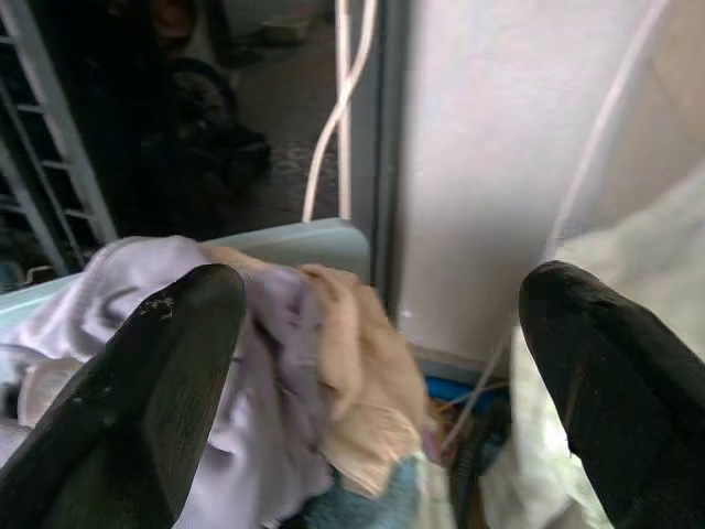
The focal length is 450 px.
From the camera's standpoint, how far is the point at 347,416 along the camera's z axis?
309 mm

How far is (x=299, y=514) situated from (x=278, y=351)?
9.7cm

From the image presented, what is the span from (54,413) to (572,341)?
81 millimetres

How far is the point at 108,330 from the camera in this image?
0.294 m

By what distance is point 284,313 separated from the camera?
0.286 m

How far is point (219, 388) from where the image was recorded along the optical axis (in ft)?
0.301

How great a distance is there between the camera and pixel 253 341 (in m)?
0.261

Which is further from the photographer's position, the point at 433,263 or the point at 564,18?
the point at 433,263

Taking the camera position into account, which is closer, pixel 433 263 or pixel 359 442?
pixel 359 442

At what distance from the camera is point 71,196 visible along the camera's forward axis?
3.532ft

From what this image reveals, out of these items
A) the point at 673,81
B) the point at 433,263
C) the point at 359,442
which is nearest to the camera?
the point at 359,442

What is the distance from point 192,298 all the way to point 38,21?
3.440 feet

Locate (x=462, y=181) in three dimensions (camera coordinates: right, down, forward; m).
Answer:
(0.187, -0.149, 0.806)

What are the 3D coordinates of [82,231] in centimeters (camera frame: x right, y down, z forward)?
(-70.0, -8.2, 113.1)

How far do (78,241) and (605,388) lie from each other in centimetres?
132.4

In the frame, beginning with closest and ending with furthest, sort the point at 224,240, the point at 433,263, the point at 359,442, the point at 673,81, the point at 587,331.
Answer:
1. the point at 587,331
2. the point at 359,442
3. the point at 224,240
4. the point at 673,81
5. the point at 433,263

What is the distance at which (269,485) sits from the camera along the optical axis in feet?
0.721

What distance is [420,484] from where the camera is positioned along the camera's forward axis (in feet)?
1.020

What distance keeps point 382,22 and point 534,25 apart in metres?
0.216

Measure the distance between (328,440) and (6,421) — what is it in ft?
0.656

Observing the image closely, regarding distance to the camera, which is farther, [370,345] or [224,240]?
[224,240]

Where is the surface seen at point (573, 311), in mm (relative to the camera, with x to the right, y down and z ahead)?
(38, 8, 80)

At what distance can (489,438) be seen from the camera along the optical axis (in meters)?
0.941
